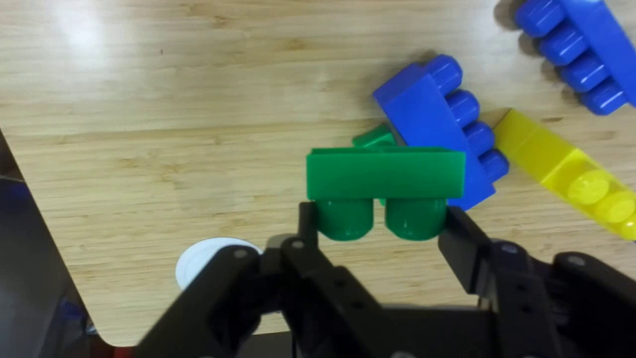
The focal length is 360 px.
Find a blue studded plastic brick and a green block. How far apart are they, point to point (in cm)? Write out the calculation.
Blue studded plastic brick: pixel (431, 110), depth: about 25.6 cm
Green block: pixel (376, 172), depth: about 13.4 cm
Gap in the image plane: about 7.4 cm
Depth gap = 25.6 - 13.4 = 12.2 cm
Total distance = sqrt(gap in the image plane^2 + depth gap^2) = sqrt(7.4^2 + 12.2^2) = 14.3 cm
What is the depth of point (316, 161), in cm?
13.5
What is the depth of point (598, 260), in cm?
11.8
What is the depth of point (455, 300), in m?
0.429
